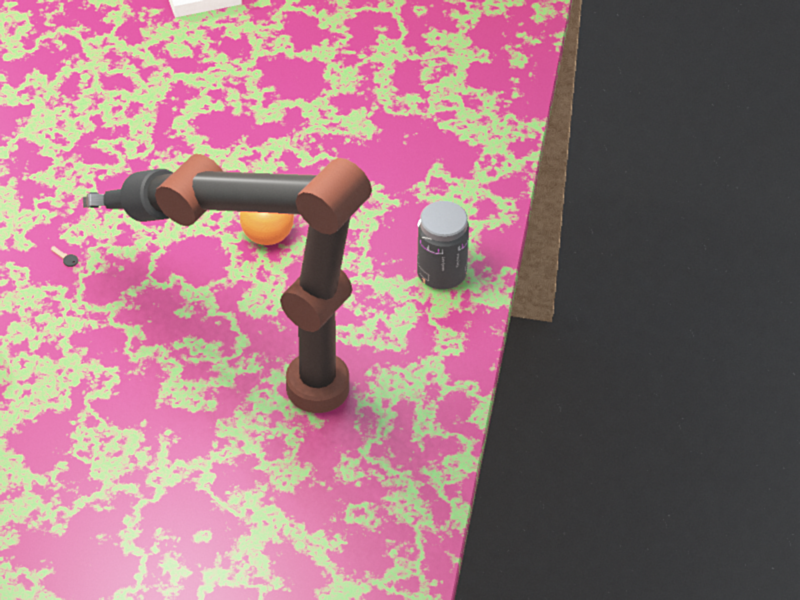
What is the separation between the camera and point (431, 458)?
11.753 ft

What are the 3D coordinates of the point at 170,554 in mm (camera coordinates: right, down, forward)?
(-294, 326, 3479)

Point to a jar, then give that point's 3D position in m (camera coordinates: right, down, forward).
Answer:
(442,245), at (0.058, -0.074, 3.691)

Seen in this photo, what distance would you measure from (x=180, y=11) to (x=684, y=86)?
140.2cm

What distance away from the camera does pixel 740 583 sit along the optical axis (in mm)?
4465

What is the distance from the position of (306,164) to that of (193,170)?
1.533 feet

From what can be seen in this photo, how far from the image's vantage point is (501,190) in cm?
388.8

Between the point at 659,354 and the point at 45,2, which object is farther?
the point at 659,354

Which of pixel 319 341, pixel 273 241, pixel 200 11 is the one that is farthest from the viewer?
pixel 200 11

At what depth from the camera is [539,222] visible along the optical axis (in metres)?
4.620

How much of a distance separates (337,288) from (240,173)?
0.198 m

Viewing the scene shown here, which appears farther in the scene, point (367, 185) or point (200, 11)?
point (200, 11)

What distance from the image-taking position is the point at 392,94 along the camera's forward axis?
13.146 feet

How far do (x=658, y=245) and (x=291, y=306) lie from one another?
1.575 m

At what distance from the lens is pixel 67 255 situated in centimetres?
379.4

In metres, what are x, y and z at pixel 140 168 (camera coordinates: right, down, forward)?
(-0.373, -0.189, 3.906)

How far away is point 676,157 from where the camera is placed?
507.3 centimetres

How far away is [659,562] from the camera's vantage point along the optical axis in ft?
14.730
